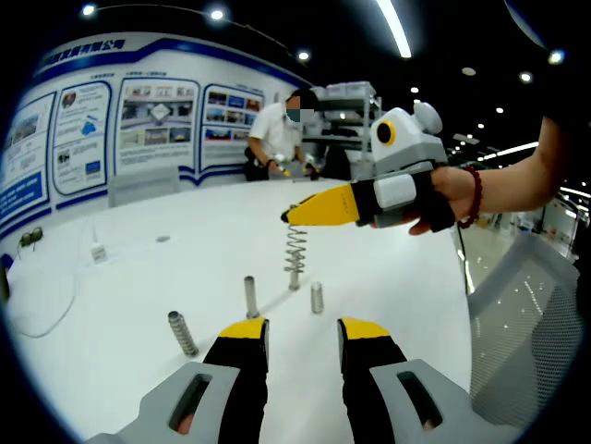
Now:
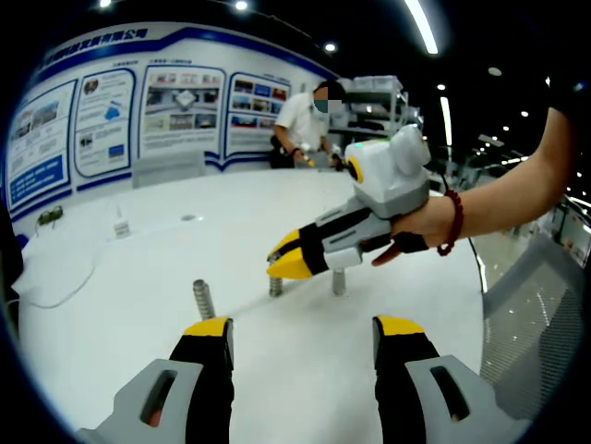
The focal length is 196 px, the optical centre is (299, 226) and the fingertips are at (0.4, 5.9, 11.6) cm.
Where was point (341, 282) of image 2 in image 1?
[319, 301]
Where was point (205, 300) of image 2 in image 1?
[182, 330]
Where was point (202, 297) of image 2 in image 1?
[179, 328]
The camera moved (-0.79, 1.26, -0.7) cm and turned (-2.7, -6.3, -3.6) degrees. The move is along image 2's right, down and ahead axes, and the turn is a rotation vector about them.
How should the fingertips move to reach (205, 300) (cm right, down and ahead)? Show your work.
In image 1: (182, 330)
Lens distortion: too large to triangulate
Estimated depth: about 15.5 cm
Right of the camera: about -8.6 cm
Down from the camera: about 6.7 cm
Offset = (right, down, depth) - fingertips = (-8.6, 6.7, 15.5) - (0.4, 5.9, 11.6) = (-9.0, 0.8, 3.9) cm
Between the fingers? no
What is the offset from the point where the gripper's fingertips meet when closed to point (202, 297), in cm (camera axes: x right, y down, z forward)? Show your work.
In image 1: (179, 328)
Lens distortion: too large to triangulate
Estimated depth: about 15.3 cm
Right of the camera: about -8.7 cm
Down from the camera: about 6.3 cm
Offset = (right, down, depth) - fingertips = (-8.7, 6.3, 15.3) - (0.4, 5.9, 11.6) = (-9.1, 0.4, 3.7) cm
Between the fingers? no
